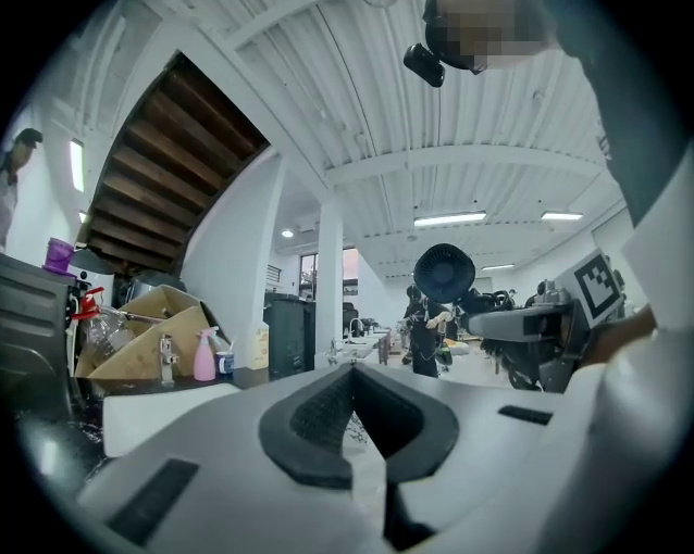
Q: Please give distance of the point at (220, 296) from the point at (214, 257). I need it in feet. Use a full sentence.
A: The distance of the point at (220, 296) from the point at (214, 257) is about 1.5 ft.
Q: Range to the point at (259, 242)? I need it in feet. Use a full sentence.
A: The range from the camera to the point at (259, 242) is 3.7 ft.
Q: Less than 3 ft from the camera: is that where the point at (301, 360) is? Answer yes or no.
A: no
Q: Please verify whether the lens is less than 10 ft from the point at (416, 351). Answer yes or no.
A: yes
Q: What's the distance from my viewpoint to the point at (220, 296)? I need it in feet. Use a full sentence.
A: The point at (220, 296) has a depth from the camera of 3.9 ft.
